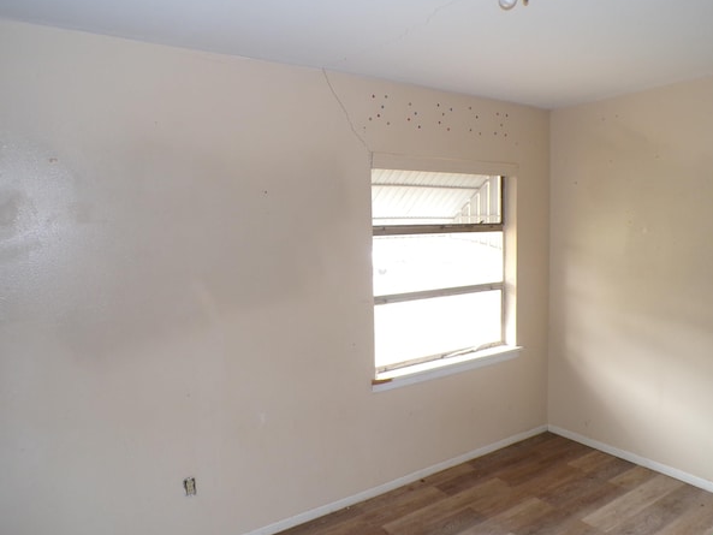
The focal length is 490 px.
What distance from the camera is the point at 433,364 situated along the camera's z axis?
324cm

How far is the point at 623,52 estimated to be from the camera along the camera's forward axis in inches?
95.4

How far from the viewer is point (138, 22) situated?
1.97 m

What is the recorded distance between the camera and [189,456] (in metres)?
2.40

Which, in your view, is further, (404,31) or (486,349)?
(486,349)

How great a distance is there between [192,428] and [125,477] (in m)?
0.35

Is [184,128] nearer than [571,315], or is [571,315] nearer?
[184,128]

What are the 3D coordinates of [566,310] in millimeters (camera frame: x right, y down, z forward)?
(1625, 334, 3721)

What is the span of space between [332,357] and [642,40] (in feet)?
7.34

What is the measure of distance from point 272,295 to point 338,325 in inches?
17.7

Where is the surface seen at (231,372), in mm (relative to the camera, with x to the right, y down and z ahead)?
(-635, 532, 2487)

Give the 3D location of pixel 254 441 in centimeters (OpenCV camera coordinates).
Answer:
(-54, 92, 258)

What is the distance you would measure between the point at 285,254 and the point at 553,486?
225cm

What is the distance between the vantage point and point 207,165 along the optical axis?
7.75 ft

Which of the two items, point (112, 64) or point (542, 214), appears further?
point (542, 214)

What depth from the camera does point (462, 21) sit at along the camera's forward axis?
2.00 m

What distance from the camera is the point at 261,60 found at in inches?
97.1

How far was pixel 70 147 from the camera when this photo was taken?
2.06 m

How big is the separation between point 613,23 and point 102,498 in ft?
10.0

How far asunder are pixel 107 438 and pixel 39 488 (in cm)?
31

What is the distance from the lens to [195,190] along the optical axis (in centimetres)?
234
